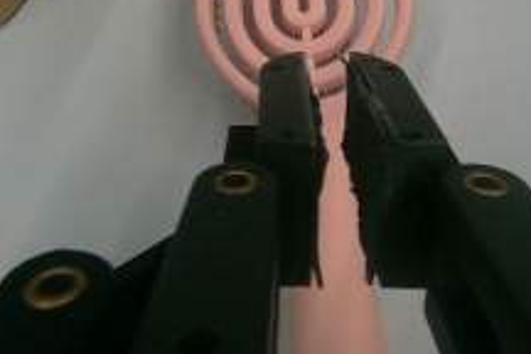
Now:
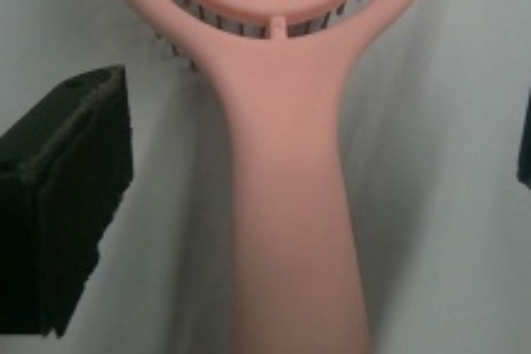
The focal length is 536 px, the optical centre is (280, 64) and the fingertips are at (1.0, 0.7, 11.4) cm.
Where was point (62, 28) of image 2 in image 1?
[186, 102]
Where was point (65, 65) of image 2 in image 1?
[189, 125]
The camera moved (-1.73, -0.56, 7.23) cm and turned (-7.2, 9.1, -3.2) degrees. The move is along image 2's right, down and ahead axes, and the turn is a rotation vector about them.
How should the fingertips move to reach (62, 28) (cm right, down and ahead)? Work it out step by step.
Match in image 1: (186, 102)
Lens distortion: small
Corrected for the turn = (186, 102) rotated by (7.2, -9.1, 3.2) degrees = (95, 27)
Disparity in x = 95 - 62 = 33 px
Pixels from centre = 95 - 280 = -185 px
Depth = (focal length * move right - pixels from centre * move ahead) / disparity = (536 * (-1.73) - (-185) * 7.23) / 33 = (-927.28 - (-1337.55)) / 33 = 410.27 / 33 = 12.4 cm
Right of the camera = (x - centre x) * depth / focal length = (62 - 280) * 12.4 / 536 = -5.0 cm
Down from the camera = (y - centre y) * depth / focal length = (28 - 64) * 12.4 / 536 = -0.8 cm
From the fingertips = (right, down, depth) - fingertips = (-5.0, -0.8, 12.4) - (1.0, 0.7, 11.4) = (-6.0, -1.5, 1.0) cm
Is that point where the fingertips would close? no
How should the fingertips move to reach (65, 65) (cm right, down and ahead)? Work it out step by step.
Match in image 1: (189, 125)
Lens distortion: small
Corrected for the turn = (189, 125) rotated by (7.2, -9.1, 3.2) degrees = (97, 51)
Disparity in x = 97 - 65 = 32 px
Pixels from centre = 97 - 280 = -183 px
Depth = (focal length * move right - pixels from centre * move ahead) / disparity = (536 * (-1.73) - (-183) * 7.23) / 32 = (-927.28 - (-1323.09)) / 32 = 395.81 / 32 = 12.4 cm
Right of the camera = (x - centre x) * depth / focal length = (65 - 280) * 12.4 / 536 = -5.0 cm
Down from the camera = (y - centre y) * depth / focal length = (65 - 64) * 12.4 / 536 = 0.0 cm
From the fingertips = (right, down, depth) - fingertips = (-5.0, 0.0, 12.4) - (1.0, 0.7, 11.4) = (-6.0, -0.7, 1.0) cm
Is that point where the fingertips would close? no
